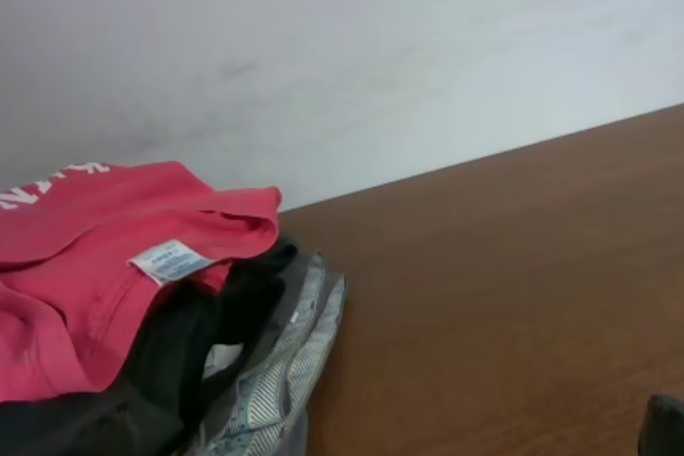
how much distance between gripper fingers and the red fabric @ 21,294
Right now, the red fabric @ 21,294 is 10.1 inches from the gripper tips.
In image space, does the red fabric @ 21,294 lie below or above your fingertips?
In the shot, the red fabric @ 21,294 is above the fingertips.
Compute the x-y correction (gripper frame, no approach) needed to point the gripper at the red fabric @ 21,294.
Aligning the claw with the red fabric @ 21,294 in gripper coordinates takes 7.6 inches left and 2.7 inches down.
